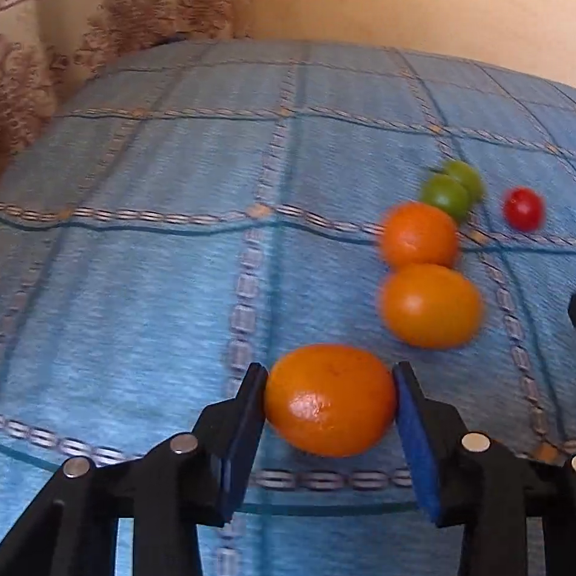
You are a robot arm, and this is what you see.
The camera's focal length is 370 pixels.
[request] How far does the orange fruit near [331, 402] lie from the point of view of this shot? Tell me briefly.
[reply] Depth: 10.3 cm.
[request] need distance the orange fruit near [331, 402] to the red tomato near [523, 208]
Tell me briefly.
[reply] roughly 17.3 cm
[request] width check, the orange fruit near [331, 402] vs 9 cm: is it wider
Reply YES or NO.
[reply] NO
